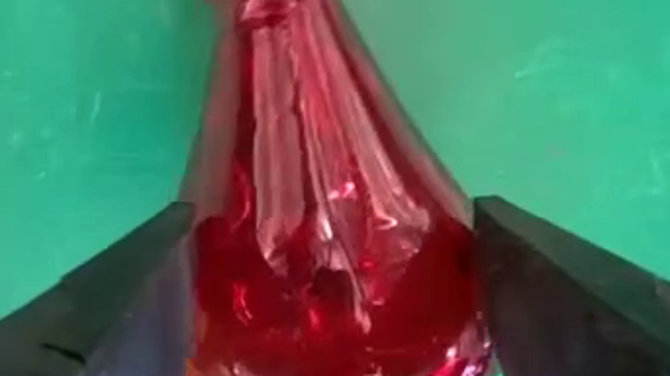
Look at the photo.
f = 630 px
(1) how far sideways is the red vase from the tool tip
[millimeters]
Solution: 1 mm to the right
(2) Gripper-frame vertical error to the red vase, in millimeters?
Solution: 9 mm down
